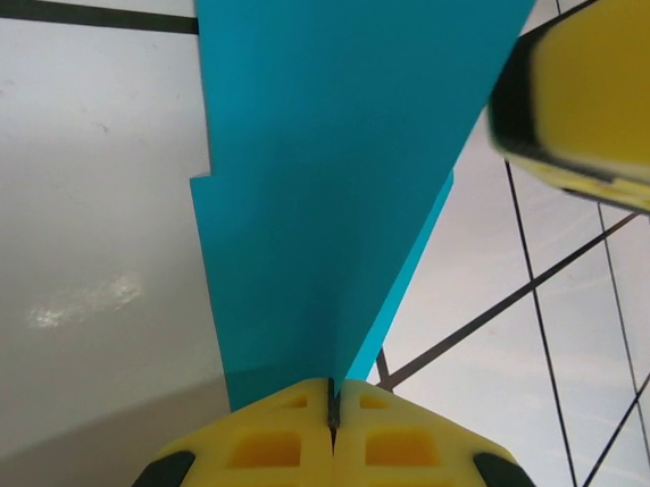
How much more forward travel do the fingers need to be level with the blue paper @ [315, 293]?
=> 14 millimeters
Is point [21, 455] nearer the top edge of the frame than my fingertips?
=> No
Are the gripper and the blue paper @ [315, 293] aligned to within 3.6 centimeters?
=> Yes
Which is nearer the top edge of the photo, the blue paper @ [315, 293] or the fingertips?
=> The blue paper @ [315, 293]
